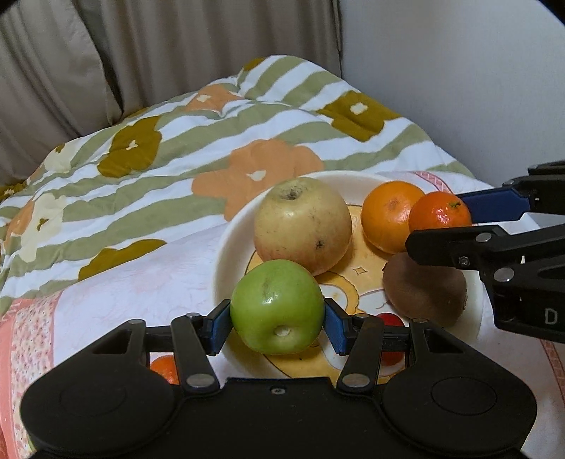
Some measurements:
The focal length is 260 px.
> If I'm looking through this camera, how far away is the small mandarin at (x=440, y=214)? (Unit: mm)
114 millimeters
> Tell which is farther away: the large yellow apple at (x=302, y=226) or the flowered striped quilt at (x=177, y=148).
The flowered striped quilt
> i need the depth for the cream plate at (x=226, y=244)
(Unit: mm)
196 millimeters
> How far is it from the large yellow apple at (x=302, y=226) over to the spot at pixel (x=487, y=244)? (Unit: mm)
108 millimeters
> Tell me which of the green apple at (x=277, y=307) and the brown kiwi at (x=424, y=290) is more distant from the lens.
The brown kiwi
